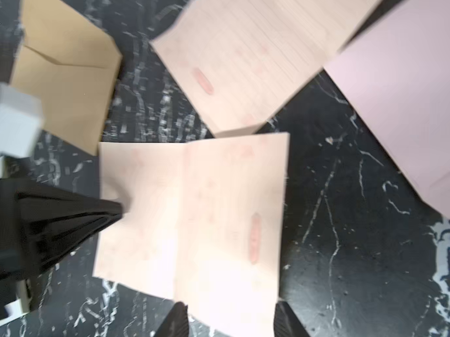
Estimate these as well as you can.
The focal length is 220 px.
Per the wrist feed, pointing the jaws at the paper at pixel column 250, row 41 needs a move up.
Measured along the approach axis, the fingertips are short of the sheet at pixel column 191, row 247 by 9.8 centimetres.
Compared with the fingertips, the sheet at pixel column 191, row 247 sits off to the side by 3.9 centimetres to the left.
The arm's lateral step to align the jaws with the paper at pixel column 250, row 41 is 1.5 centimetres to the right.
